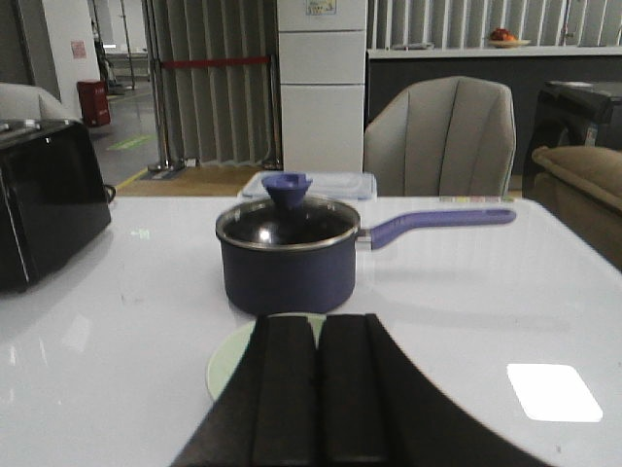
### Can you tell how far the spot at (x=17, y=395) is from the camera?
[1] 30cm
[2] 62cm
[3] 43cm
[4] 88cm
3

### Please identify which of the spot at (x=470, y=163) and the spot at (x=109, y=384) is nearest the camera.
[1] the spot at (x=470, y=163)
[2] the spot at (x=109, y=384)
2

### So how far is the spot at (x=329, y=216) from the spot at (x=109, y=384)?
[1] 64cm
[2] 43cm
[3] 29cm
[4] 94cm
3

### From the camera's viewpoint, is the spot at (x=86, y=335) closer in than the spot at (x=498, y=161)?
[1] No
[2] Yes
2

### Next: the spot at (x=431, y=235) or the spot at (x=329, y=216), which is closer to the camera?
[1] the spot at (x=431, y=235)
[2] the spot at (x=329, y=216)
2

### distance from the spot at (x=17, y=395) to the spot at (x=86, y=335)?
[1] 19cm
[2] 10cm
2

